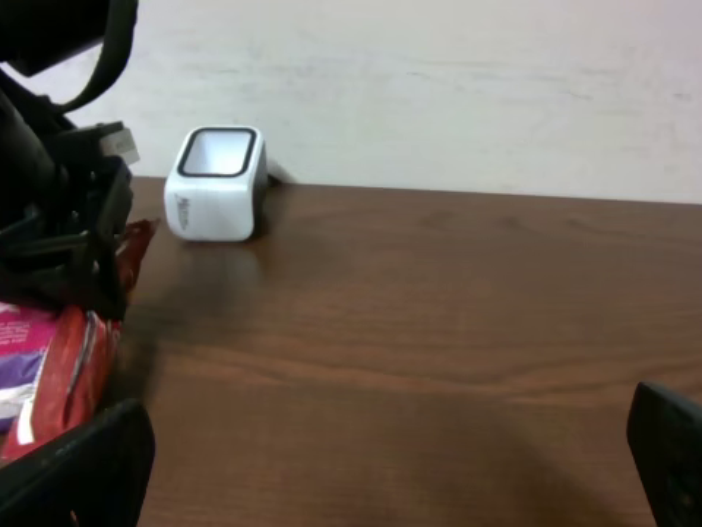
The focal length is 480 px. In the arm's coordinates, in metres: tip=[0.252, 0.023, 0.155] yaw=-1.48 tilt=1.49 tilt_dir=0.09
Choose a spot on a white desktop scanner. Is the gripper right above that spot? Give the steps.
White desktop scanner: at (215, 183)
Where the gripper would land: below the image
Gap right in the image ≈ -0.160 m
Gap up in the image ≈ 0.375 m
Image right, in the arm's axes = (cos(yaw), sin(yaw)) = (cos(-1.48), sin(-1.48)) = (0.091, -0.996)
Image up, in the arm's axes = (-sin(yaw), cos(yaw)) = (0.996, 0.091)
Move = gap right × image right + gap up × image up = -0.160 × (0.091, -0.996) + 0.375 × (0.996, 0.091) = (0.359, 0.193) m
Goal = tip + move = (0.252, 0.023) + (0.359, 0.193) = (0.611, 0.216) m
Distance to move = √(0.359² + 0.193²) = 0.408 m
Lined up (within 0.02 m)? 0.408 ≥ 0.02, so no
